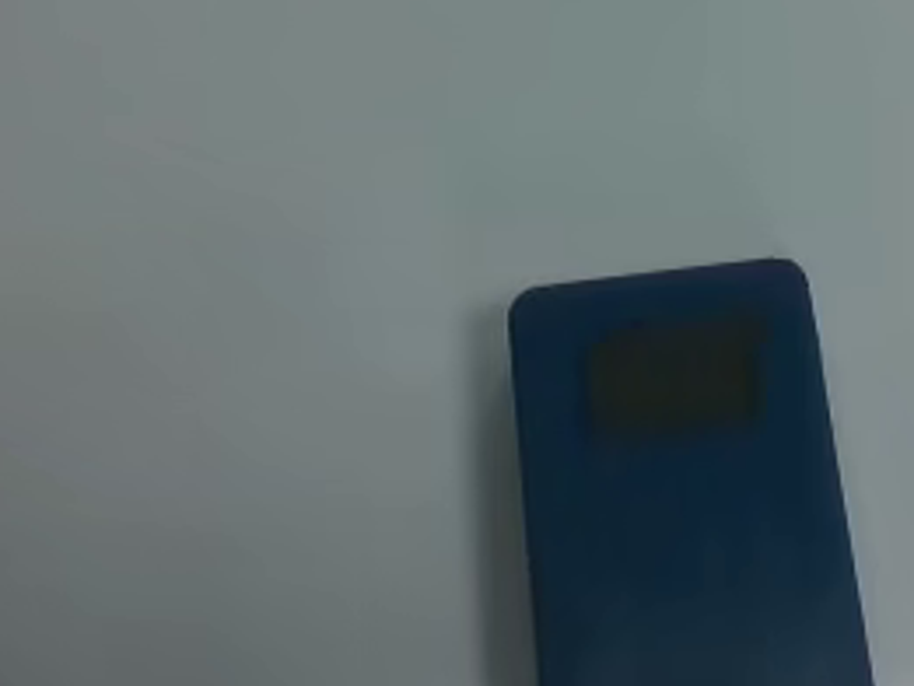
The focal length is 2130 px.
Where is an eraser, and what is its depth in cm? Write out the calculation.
Pixel: (698, 568)
Opposite edges: (533, 606), (857, 578)
Size in pixels = √((857 − 533)² + (606 − 578)²) = 325 px
True size ≈ 5.3 cm
Depth = focal length × true size / size in pixels = 2130 × 5.3 / 325 = 34.7 cm
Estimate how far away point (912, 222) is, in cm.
41.2
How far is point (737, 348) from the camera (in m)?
0.368
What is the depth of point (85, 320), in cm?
41.6
